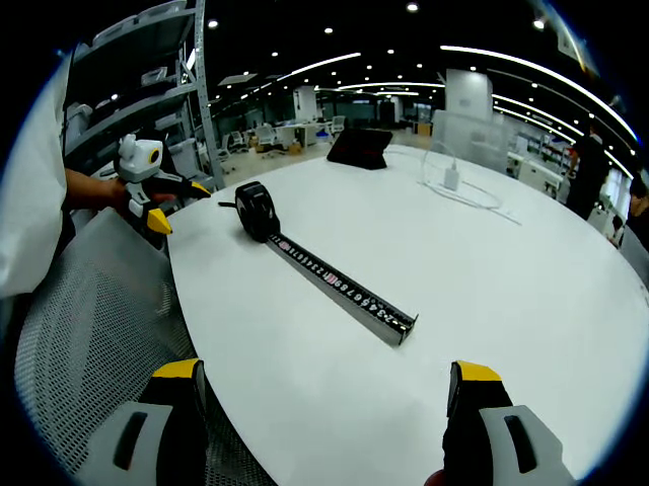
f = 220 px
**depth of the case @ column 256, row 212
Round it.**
30 centimeters

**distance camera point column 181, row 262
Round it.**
29 centimeters

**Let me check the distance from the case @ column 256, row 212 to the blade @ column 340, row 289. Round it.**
17 centimeters

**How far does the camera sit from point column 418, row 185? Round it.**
47 centimeters

